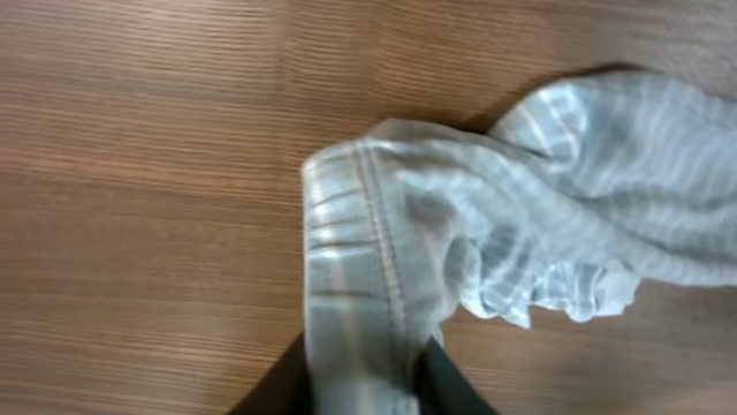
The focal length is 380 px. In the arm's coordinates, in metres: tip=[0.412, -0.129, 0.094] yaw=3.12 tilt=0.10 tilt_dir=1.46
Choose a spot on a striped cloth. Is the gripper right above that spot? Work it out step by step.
Striped cloth: at (521, 217)
Going straight down, the gripper lands at: (366, 340)
Offset right in the picture ~ 0.075 m
Offset up in the picture ~ -0.022 m, ignoring height (the point only appears above the landing spot because of the viewpoint)
Picture right, in the arm's axes = (cos(yaw), sin(yaw)) = (cos(3.12), sin(3.12)) = (-1.000, 0.022)
Picture up, in the arm's axes = (-sin(yaw), cos(yaw)) = (-0.022, -1.000)
Move = offset right * picture right + offset up * picture up = 0.075 * (-1.000, 0.022) + (-0.022) * (-0.022, -1.000) = (-0.075, 0.024) m
Target = tip + move = (0.412, -0.129) + (-0.075, 0.024) = (0.337, -0.105) m
Distance to move = sqrt((-0.075)**2 + 0.024**2) = 0.079 m
Lined up (within 0.02 m)? 0.079 >= 0.02, so no
